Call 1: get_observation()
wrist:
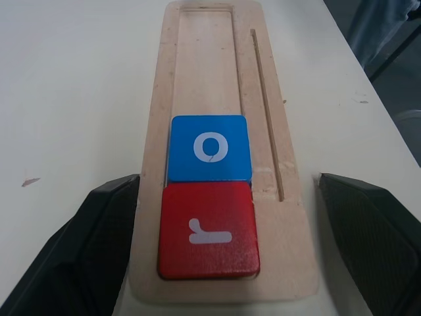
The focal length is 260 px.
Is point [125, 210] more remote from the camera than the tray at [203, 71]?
no
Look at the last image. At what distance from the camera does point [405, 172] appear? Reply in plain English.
Seen from the camera, point [405, 172] lies at a depth of 0.110 m.
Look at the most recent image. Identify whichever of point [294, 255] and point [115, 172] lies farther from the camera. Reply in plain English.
When point [294, 255] and point [115, 172] are compared by camera distance, the farther is point [115, 172].
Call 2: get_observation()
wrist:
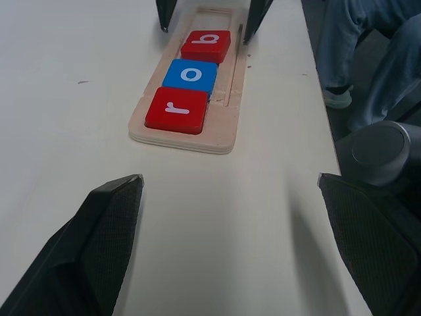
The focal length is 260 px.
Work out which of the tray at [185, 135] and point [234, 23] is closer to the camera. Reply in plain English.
From the camera's viewpoint, the closer of the tray at [185, 135] and point [234, 23] is the tray at [185, 135].
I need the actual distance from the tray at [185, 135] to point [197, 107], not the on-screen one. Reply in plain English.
As the crow flies, the tray at [185, 135] to point [197, 107] is 0.017 m.
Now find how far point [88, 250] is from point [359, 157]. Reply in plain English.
The straight-line distance between point [359, 157] and point [88, 250] is 0.347 m.
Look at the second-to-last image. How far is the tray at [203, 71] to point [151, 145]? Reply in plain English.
The straight-line distance between the tray at [203, 71] and point [151, 145] is 0.049 m.
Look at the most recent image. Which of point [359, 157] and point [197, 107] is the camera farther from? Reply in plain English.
Seen from the camera, of point [359, 157] and point [197, 107] the further one is point [359, 157].
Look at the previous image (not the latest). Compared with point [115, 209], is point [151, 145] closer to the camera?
no
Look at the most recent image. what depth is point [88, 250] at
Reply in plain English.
Point [88, 250] sits 0.062 m from the camera.
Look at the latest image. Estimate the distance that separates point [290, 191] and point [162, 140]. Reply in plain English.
The real-world distance between point [290, 191] and point [162, 140] is approximately 0.076 m.
